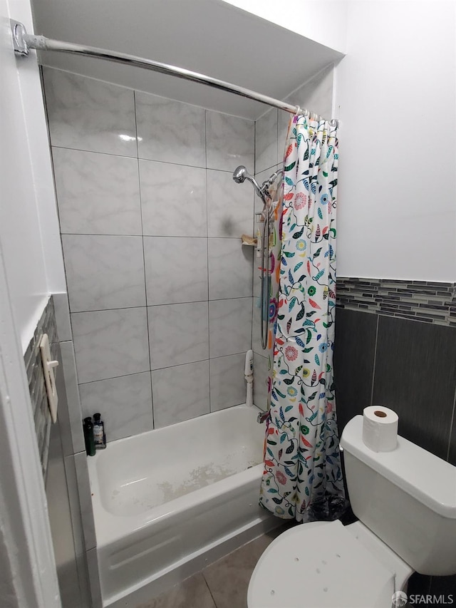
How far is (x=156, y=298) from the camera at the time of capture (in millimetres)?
1597

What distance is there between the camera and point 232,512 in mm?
1262

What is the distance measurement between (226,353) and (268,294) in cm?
57

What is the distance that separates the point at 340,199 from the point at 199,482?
172 centimetres

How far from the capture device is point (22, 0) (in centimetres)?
68

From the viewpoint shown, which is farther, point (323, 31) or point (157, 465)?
point (157, 465)

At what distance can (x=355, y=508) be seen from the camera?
39.7 inches

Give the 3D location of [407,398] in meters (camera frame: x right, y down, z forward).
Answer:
(0.69, 0.36, 1.02)

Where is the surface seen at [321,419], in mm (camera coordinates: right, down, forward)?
(430, 530, 1224)

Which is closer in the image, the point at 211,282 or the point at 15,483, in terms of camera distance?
the point at 15,483

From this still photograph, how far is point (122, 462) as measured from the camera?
1575 millimetres

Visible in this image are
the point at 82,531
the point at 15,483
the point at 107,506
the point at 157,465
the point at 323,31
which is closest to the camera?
the point at 15,483

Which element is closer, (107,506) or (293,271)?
(293,271)

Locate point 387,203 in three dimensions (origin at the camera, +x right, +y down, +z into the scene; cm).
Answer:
(63, -40, 105)

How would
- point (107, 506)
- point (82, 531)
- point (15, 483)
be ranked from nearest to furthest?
point (15, 483), point (82, 531), point (107, 506)

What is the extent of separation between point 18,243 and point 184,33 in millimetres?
1170

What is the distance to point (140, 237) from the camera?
151 cm

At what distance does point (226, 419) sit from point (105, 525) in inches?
37.5

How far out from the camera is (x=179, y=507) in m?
1.12

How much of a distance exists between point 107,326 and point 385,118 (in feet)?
5.27

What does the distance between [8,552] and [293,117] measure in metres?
1.43

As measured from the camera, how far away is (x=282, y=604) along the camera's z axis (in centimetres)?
76

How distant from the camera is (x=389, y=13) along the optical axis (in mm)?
984
